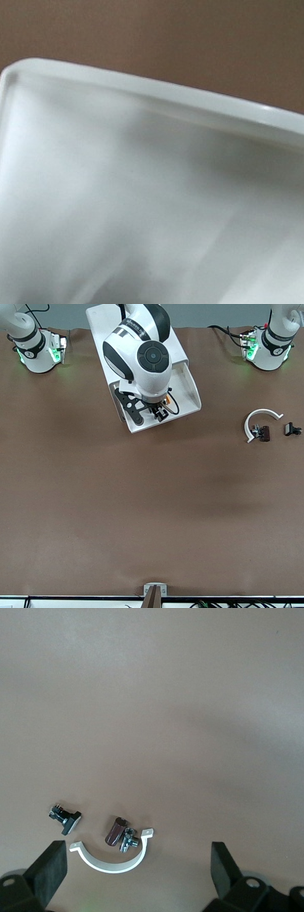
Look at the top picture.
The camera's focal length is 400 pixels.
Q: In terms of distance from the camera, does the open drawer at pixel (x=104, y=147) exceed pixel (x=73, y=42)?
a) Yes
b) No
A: b)
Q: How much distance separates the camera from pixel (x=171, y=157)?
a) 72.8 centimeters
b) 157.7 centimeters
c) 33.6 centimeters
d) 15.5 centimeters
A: d)
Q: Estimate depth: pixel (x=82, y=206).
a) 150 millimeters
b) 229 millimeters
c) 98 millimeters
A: a)
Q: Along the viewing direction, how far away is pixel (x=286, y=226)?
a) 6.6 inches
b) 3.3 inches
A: a)
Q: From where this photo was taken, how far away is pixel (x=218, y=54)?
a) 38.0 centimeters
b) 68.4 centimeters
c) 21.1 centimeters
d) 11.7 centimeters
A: a)
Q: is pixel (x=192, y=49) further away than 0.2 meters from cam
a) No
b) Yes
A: b)
